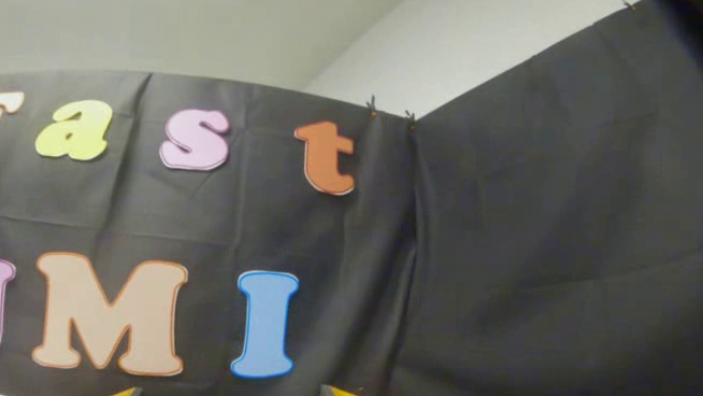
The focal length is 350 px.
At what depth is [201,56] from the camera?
5.896ft

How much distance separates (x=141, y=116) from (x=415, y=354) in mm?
1095

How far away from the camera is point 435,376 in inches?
31.58

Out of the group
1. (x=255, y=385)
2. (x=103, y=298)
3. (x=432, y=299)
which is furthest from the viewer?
(x=432, y=299)

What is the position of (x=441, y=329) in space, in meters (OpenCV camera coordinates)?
(0.267, 0.380, 0.859)

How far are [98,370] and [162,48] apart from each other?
1916mm

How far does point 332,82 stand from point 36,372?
2079mm

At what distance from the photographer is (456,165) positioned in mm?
1012

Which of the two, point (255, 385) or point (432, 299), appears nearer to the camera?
point (255, 385)

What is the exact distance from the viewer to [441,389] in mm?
772

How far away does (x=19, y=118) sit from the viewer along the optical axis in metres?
0.64

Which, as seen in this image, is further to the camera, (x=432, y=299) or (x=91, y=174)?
(x=432, y=299)

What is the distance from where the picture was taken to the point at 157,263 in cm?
69.5

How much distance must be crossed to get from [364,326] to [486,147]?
66.2cm

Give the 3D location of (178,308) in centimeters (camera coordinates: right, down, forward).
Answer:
(-39.0, 29.0, 68.4)

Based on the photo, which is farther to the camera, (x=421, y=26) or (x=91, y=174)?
(x=421, y=26)

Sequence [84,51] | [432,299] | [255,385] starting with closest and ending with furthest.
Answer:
[255,385]
[432,299]
[84,51]

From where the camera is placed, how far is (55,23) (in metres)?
1.12

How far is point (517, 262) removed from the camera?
0.77 meters

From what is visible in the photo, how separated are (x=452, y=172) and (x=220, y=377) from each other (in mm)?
896

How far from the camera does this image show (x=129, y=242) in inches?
26.64

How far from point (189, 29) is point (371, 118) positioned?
4.117 ft

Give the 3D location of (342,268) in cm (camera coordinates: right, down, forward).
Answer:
(-2.1, 21.7, 93.5)
